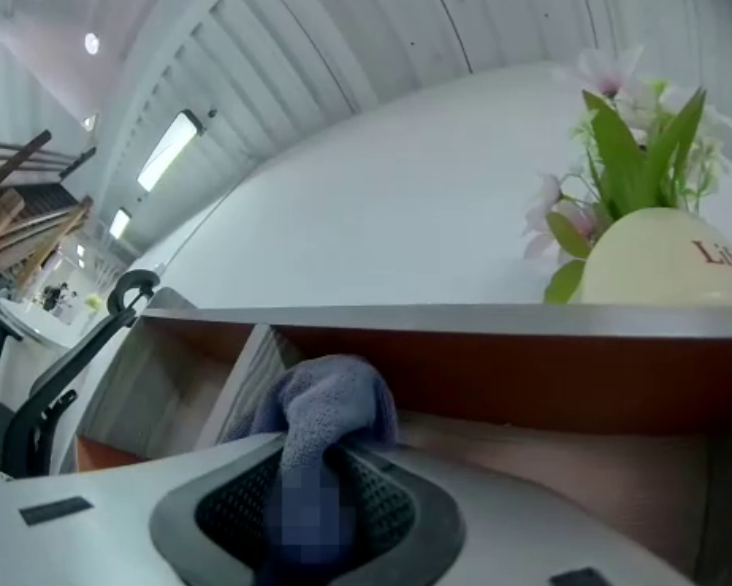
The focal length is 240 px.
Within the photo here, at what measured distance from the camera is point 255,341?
0.371ft

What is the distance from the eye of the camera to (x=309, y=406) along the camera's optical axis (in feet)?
0.286

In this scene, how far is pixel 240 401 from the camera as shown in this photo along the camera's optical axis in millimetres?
97

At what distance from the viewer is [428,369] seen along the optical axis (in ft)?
0.352

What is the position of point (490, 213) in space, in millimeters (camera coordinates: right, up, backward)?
(164, 105, -306)

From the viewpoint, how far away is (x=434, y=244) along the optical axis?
0.308 meters

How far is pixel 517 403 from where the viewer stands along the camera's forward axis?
11.2 centimetres

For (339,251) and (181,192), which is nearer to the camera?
(339,251)

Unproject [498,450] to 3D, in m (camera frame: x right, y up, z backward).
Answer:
(0.101, -0.109, -0.148)

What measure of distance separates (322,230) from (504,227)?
1.012 ft

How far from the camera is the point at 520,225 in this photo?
0.889 feet

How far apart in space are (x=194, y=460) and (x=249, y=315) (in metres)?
0.087

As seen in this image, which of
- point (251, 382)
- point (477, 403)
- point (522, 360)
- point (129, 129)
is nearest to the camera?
point (522, 360)

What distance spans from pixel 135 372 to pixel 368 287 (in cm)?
36.2

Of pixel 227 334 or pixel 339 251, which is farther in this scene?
pixel 339 251

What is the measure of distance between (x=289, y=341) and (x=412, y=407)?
0.379ft

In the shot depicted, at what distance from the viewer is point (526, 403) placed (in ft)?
0.359

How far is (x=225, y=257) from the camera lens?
63.0 centimetres

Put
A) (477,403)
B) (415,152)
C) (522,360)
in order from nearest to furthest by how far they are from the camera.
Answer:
(522,360) < (477,403) < (415,152)

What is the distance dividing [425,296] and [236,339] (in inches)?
7.50

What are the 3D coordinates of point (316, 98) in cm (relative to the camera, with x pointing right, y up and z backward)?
(-26.0, 125.8, -132.2)

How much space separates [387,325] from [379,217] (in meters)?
0.345

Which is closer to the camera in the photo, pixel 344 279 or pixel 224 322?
pixel 224 322
